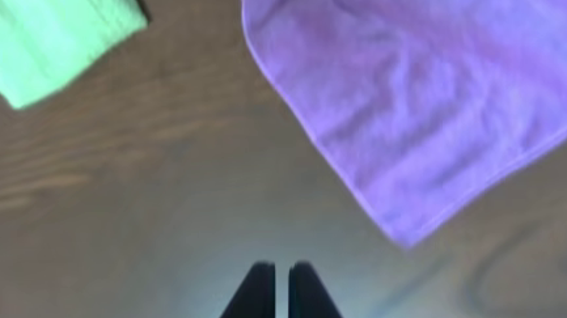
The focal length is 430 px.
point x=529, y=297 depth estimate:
14.7 inches
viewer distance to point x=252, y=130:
15.7 inches
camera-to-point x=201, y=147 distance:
15.8 inches
